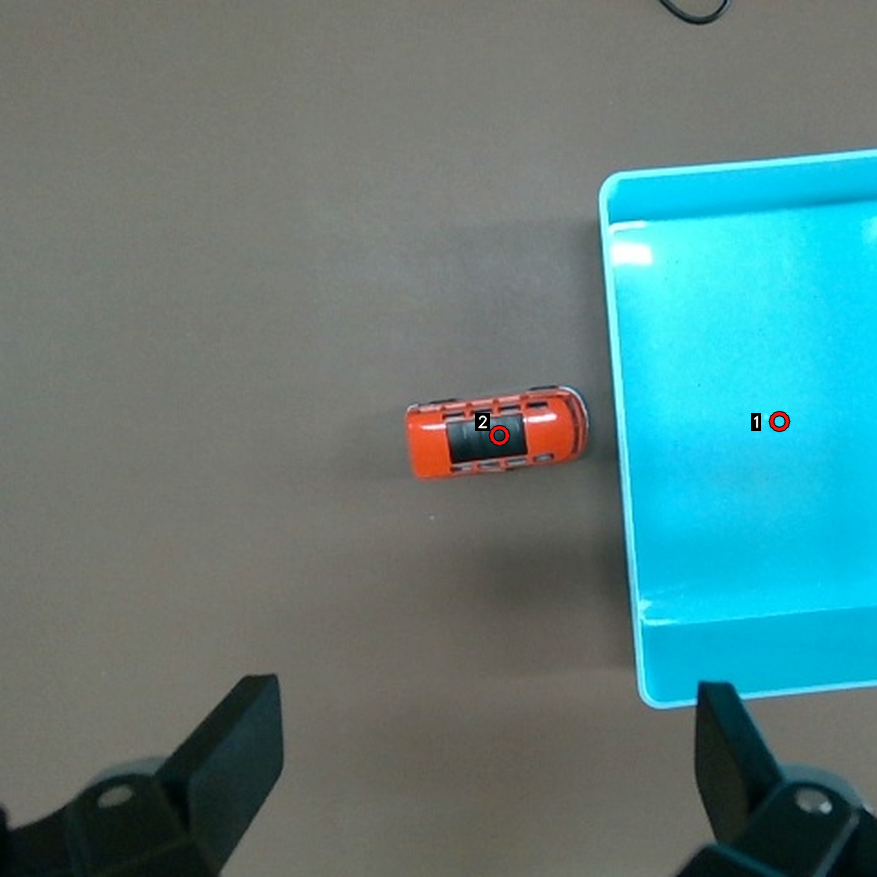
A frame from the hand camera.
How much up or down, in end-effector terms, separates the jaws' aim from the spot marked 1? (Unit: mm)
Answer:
34 millimetres up
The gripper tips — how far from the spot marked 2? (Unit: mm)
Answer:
294 millimetres
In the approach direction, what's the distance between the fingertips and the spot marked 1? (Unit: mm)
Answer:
352 millimetres
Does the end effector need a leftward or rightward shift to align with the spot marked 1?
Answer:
right
